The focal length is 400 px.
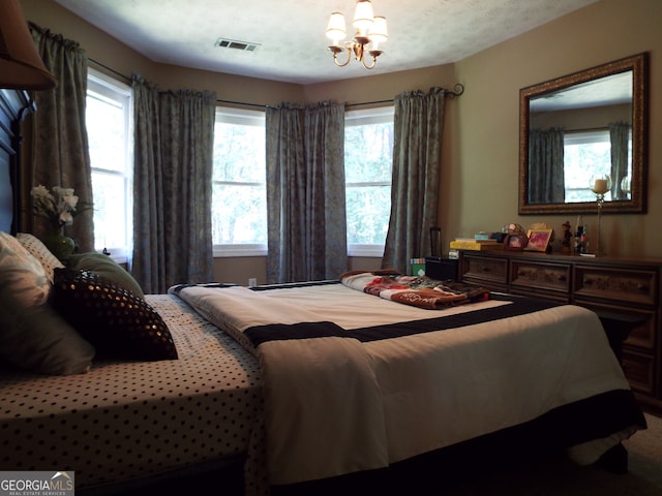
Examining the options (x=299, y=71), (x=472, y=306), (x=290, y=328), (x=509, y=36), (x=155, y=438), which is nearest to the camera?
(x=155, y=438)

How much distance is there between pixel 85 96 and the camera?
3229 millimetres

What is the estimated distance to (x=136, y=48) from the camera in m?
3.85

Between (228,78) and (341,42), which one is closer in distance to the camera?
(341,42)

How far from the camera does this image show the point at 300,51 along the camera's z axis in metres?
3.87

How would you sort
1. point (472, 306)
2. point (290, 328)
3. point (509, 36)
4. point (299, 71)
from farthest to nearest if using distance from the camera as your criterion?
point (299, 71), point (509, 36), point (472, 306), point (290, 328)

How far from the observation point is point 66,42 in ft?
10.0

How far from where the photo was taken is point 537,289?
2.91 metres

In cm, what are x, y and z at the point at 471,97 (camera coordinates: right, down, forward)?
(140, -150, 401)

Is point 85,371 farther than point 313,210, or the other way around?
point 313,210

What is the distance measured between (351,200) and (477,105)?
1.67 m

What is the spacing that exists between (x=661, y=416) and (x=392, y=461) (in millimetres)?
1997

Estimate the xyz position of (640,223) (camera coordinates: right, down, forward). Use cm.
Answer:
(208, -16, 270)

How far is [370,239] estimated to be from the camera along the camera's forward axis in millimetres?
4723

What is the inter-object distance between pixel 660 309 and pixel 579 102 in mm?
1655

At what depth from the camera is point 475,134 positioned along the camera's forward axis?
157 inches

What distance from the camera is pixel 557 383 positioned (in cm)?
160

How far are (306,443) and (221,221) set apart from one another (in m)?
3.82

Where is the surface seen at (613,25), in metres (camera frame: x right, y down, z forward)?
(1.99, -1.57, 2.84)

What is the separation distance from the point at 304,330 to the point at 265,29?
3.05 meters

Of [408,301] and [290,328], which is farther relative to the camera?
[408,301]

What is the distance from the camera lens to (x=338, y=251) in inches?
181

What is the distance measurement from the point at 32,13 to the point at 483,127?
3774 millimetres
